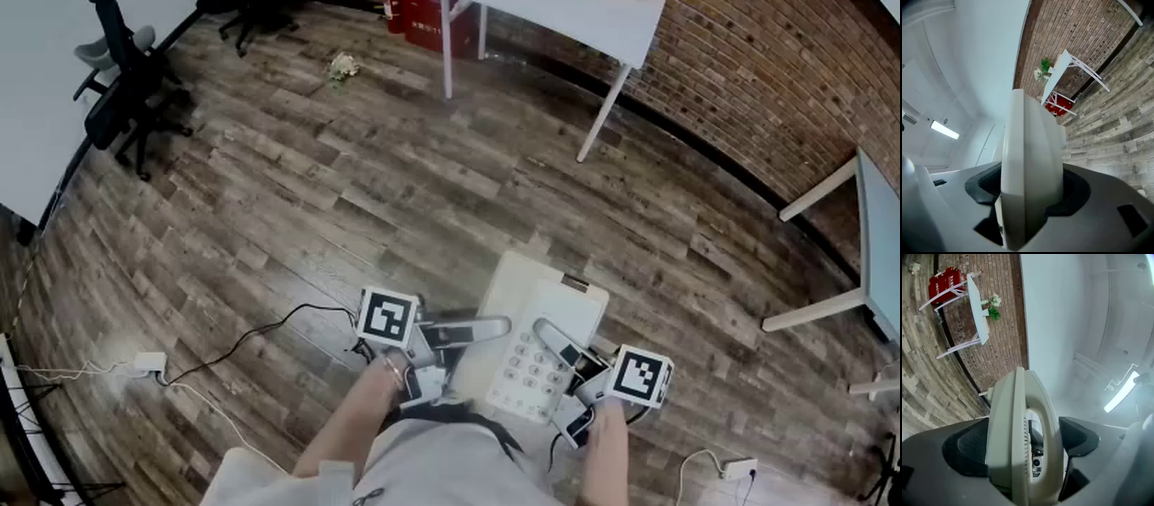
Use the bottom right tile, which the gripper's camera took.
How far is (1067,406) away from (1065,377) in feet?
4.090

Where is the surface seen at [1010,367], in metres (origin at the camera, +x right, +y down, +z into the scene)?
(-0.400, -0.284, 1.741)

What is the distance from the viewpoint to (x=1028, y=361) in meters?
1.664

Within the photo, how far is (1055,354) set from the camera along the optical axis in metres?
1.762

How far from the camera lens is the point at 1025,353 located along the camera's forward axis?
1.640 m

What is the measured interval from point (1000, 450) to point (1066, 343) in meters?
2.063

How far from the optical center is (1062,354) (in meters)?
1.830

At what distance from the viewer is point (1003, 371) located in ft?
5.731

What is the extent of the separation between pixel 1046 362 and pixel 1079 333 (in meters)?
1.143

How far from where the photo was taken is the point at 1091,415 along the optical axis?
213.2cm

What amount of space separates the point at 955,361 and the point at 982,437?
5.713 feet

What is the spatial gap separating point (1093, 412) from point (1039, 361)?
2.460 m

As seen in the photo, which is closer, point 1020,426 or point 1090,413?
point 1020,426

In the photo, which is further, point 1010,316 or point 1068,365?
point 1068,365

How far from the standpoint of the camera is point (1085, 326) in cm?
147.0

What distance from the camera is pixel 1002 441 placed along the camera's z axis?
0.215ft

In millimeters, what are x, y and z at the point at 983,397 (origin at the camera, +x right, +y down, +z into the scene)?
(-1255, 498, 1997)

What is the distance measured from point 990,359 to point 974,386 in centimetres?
83.0

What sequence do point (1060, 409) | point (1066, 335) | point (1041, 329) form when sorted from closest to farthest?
point (1041, 329)
point (1066, 335)
point (1060, 409)

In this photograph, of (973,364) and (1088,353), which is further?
(1088,353)

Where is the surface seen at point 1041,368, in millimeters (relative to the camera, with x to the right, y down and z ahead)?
(329, -279, 1888)

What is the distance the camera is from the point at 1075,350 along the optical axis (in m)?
1.857

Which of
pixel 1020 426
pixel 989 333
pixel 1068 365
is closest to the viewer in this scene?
pixel 1020 426
